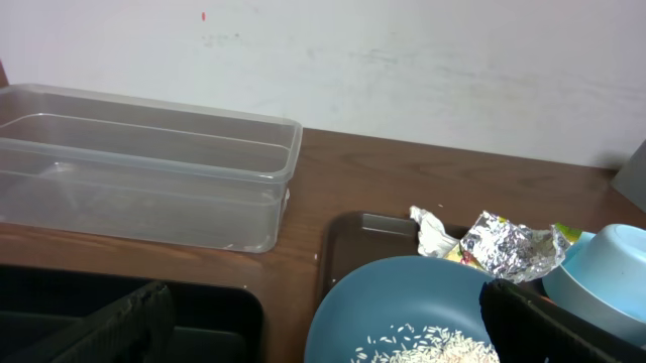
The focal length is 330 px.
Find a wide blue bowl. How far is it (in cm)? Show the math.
Pixel: (416, 290)
Endpoints: (388, 258), (402, 342)
Apparent size = sqrt((402 - 388)^2 + (342 - 258)^2) = 85 px
True size: about 6.7 cm
Distance = focal length * true size / apparent size = 330 * 6.7 / 85 = 26.0 cm
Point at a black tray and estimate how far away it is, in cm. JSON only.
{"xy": [50, 296], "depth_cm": 23.5}
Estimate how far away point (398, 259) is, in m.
0.292
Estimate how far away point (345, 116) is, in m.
0.598
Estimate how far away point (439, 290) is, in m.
0.290
